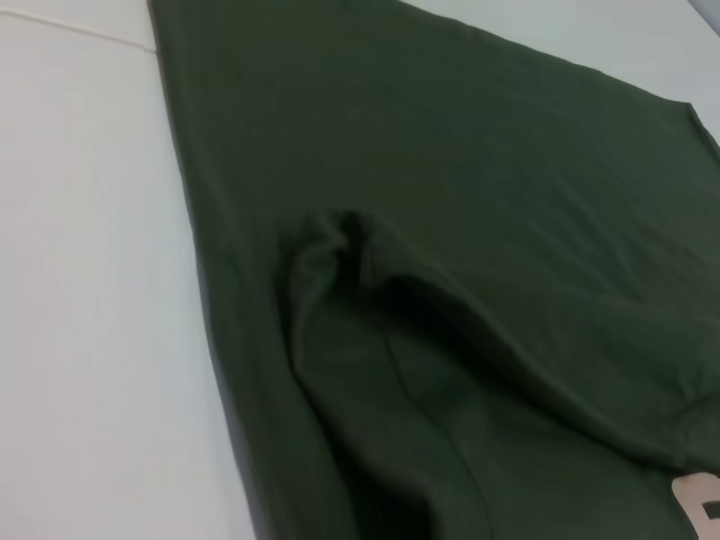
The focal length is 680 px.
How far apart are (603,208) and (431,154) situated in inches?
5.09

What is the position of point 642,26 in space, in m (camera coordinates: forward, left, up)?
(0.738, -0.310, 0.265)

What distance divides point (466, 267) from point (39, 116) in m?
0.181

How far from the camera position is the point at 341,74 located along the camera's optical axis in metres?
0.361

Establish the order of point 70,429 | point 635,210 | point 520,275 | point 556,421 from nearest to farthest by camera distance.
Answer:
point 70,429, point 556,421, point 520,275, point 635,210

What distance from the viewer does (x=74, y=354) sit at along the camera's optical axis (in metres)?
0.194

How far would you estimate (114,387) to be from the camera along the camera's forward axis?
19.4 centimetres

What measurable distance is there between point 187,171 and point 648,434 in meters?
0.221

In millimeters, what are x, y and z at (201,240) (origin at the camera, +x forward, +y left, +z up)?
(242, 53, 12)

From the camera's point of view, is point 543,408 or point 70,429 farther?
point 543,408

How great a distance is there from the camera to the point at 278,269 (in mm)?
249

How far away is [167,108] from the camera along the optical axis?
28.0 cm

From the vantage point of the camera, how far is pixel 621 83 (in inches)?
22.94

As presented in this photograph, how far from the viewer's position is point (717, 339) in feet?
1.257

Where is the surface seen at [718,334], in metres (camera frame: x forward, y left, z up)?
(0.387, -0.204, -0.034)

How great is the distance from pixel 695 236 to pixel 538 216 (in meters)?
0.155

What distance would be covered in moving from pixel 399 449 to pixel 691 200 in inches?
14.68

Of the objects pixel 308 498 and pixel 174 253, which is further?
pixel 174 253

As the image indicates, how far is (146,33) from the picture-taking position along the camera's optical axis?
305 millimetres

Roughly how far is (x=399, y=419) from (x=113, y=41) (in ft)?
0.643

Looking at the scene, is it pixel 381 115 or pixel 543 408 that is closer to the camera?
pixel 543 408

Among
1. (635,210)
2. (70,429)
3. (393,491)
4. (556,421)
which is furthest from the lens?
(635,210)

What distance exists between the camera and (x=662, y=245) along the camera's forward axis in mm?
425
